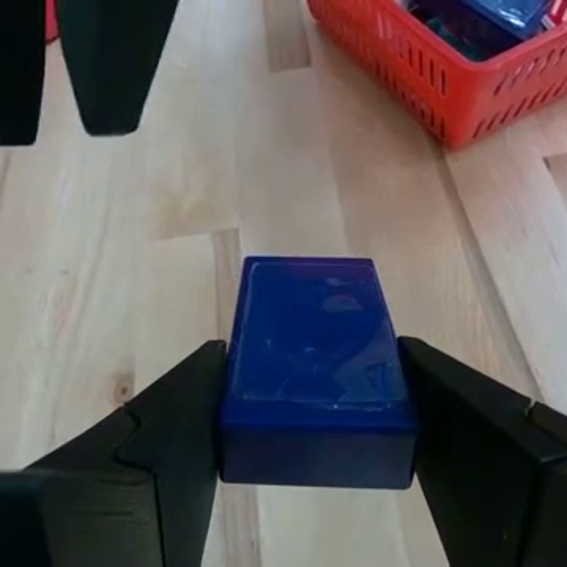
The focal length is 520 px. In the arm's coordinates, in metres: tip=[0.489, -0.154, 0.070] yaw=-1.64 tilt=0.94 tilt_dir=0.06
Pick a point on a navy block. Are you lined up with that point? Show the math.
Navy block: at (317, 366)
Spot straight below the gripper: (322, 366)
Gap right in the picture ≈ 0.000 m
Gap up in the picture ≈ -0.005 m
Picture right, in the arm's axes = (cos(yaw), sin(yaw)) = (cos(-1.64), sin(-1.64)) = (-0.069, -0.998)
Picture up, in the arm's axes = (-sin(yaw), cos(yaw)) = (0.998, -0.069)
Move = gap right · picture right + gap up · picture up = 0.000 · (-0.069, -0.998) + (-0.005) · (0.998, -0.069) = (-0.005, 0.000) m
Goal = tip + move = (0.489, -0.154) + (-0.005, 0.000) = (0.484, -0.154) m
Distance to move = √((-0.005)² + 0.000²) = 0.005 m
Lined up (within 0.02 m)? 0.005 < 0.02, so yes
